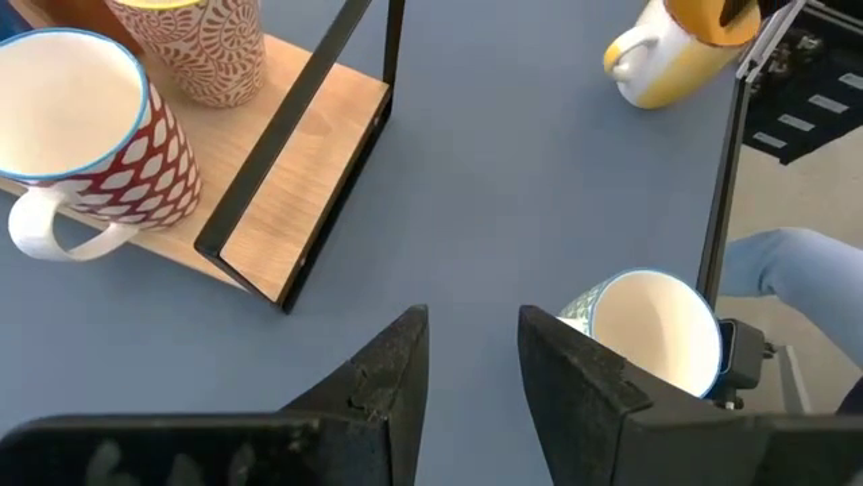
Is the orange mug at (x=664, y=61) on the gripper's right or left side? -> Right.
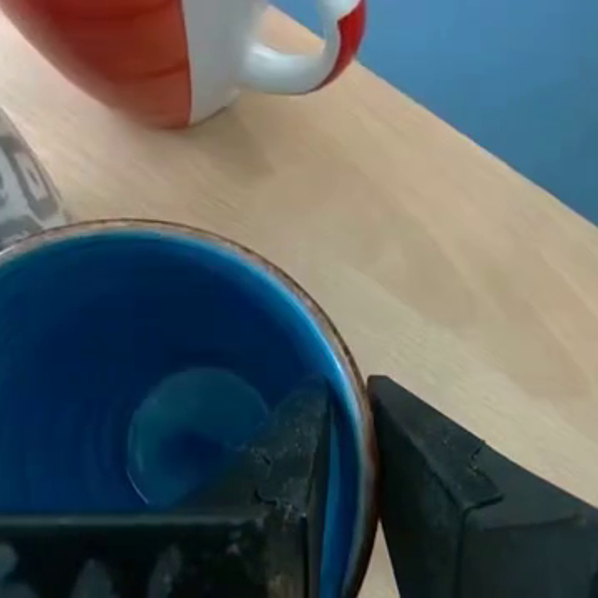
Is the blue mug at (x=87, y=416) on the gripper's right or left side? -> Left.
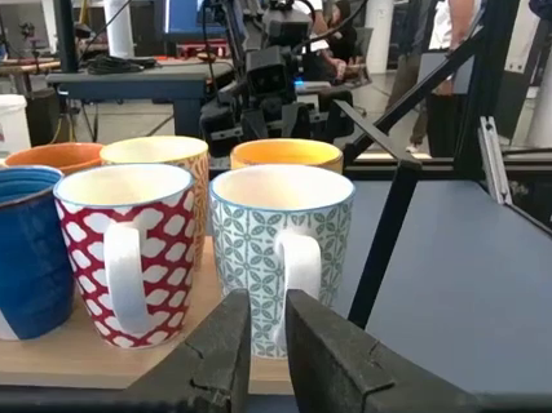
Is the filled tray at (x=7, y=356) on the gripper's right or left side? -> Left.
